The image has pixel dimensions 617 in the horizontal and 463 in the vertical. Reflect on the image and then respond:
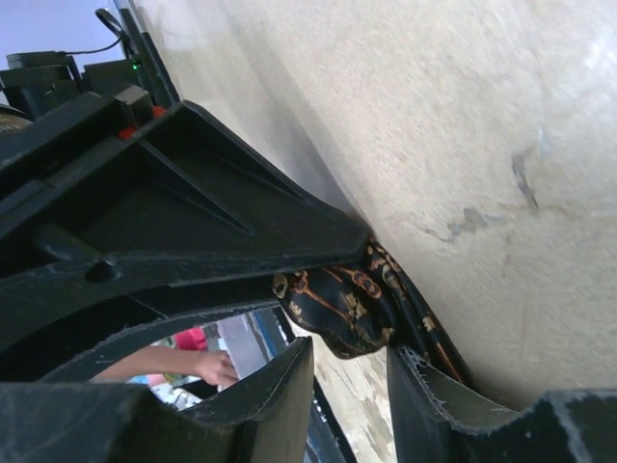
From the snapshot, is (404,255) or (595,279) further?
(404,255)

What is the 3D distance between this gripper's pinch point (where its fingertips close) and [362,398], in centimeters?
9.7

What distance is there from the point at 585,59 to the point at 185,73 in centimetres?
35.4

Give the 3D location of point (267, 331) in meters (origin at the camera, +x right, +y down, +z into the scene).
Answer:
(-0.036, 0.090, 0.384)

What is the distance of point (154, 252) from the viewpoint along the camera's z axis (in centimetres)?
12.5

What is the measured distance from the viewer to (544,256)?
8.1 cm

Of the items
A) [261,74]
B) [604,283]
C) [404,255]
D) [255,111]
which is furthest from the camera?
[255,111]

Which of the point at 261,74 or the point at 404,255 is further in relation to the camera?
the point at 261,74

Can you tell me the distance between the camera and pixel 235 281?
158 mm

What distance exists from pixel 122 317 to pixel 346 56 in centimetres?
11.4

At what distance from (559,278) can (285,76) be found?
13.3 cm

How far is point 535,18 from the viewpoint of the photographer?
6.7 cm

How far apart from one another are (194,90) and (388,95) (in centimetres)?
28.0

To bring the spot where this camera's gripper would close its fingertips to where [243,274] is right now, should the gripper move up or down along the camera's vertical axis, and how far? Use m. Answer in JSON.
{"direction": "up", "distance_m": 0.024}

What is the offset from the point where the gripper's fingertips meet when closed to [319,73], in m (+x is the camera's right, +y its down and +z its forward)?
(-0.009, -0.092, 0.000)

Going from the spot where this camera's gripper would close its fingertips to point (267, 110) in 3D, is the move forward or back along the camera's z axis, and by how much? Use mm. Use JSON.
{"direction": "forward", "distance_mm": 63}

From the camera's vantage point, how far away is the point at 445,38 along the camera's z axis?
0.287 ft

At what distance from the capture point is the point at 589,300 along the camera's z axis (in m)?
0.074

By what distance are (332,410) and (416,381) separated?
230mm

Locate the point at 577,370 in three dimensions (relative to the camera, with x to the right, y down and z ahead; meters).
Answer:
(0.057, 0.030, 0.082)

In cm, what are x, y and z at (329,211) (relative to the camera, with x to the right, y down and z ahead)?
(0.8, -0.7, 14.7)

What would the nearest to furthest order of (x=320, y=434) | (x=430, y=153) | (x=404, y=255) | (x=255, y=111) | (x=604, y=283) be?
1. (x=604, y=283)
2. (x=430, y=153)
3. (x=404, y=255)
4. (x=255, y=111)
5. (x=320, y=434)

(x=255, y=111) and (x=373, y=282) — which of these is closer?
(x=373, y=282)

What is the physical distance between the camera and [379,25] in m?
0.107

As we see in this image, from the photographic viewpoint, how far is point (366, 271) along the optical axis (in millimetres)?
141

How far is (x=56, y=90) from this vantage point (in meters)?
0.452

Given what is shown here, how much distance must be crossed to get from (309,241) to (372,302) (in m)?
0.029
